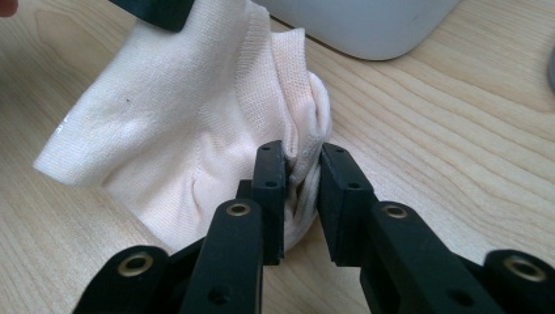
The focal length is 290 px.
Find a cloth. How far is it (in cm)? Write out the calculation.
Pixel: (207, 90)
Opposite edges: (151, 230), (269, 29)
Span in the image = √((269 − 151)² + (230 − 29)²) = 233 px
Actual span ≈ 7.8 cm
Distance from the camera = focal length × actual span ÷ span in the image = 290 × 7.8 ÷ 233 = 9.7 cm
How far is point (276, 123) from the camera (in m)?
0.098
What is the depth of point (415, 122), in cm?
13.1
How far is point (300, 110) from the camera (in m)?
0.099
